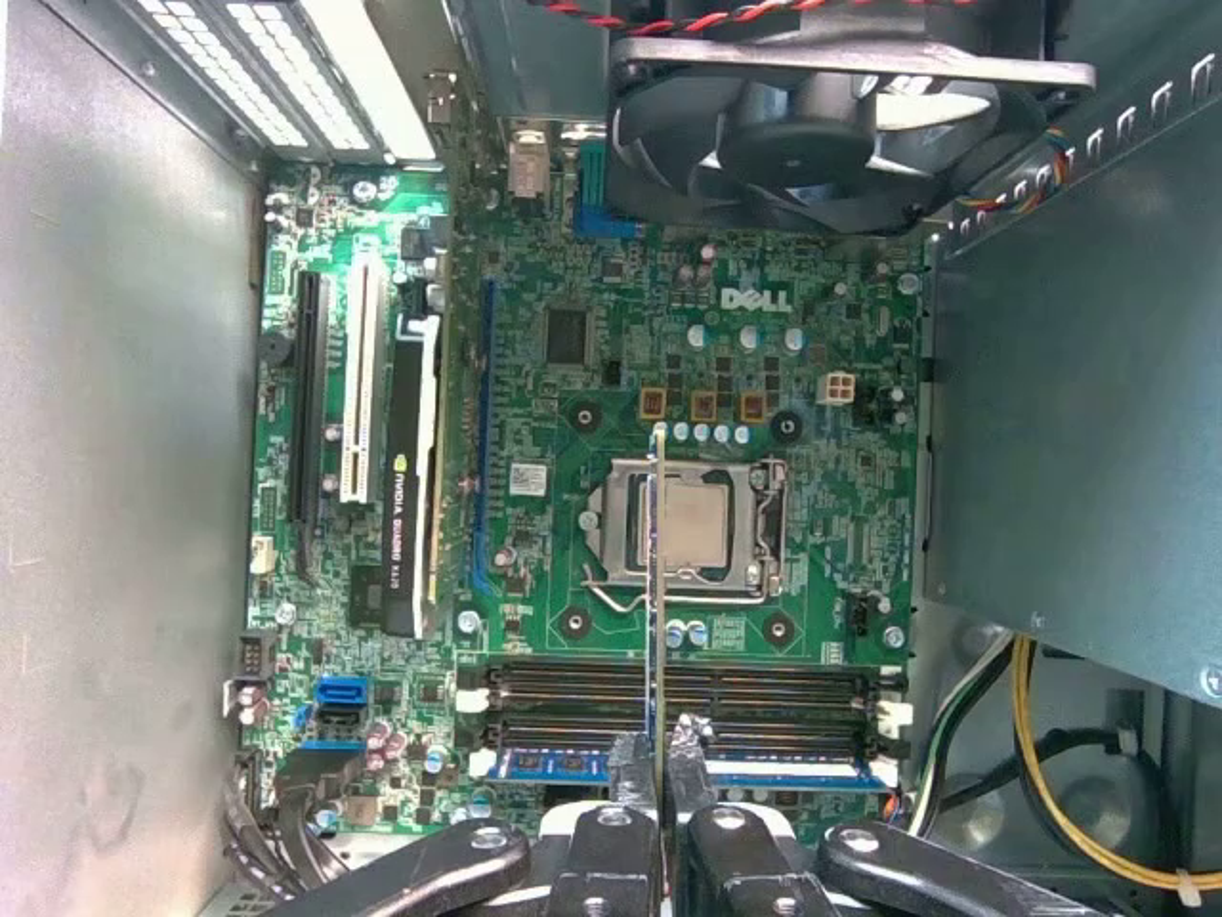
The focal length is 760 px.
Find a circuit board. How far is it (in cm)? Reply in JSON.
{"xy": [579, 339], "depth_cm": 27.9}
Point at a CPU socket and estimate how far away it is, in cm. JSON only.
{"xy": [722, 533], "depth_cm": 27.4}
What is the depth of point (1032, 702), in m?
0.294
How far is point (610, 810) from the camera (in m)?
0.122
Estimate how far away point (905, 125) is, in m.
0.178
